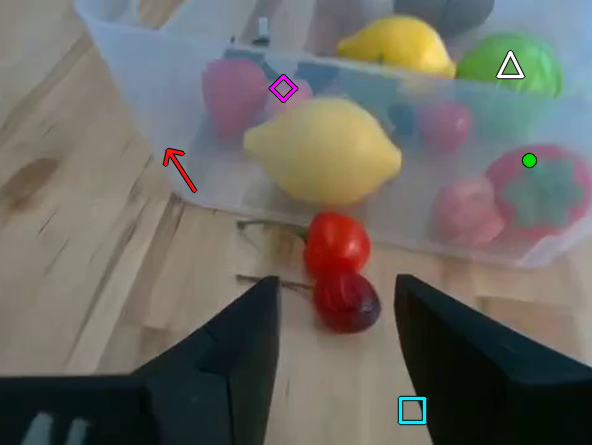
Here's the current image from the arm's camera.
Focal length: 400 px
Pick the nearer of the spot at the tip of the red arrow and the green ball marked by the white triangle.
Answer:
the spot at the tip of the red arrow
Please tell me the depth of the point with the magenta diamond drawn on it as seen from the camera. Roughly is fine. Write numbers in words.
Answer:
four inches
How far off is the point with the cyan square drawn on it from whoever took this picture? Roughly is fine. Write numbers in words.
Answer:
five inches
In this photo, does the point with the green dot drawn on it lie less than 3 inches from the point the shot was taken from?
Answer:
no
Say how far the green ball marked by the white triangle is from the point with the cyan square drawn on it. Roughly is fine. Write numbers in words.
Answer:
six inches
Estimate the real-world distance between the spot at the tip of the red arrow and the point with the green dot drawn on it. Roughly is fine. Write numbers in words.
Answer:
five inches
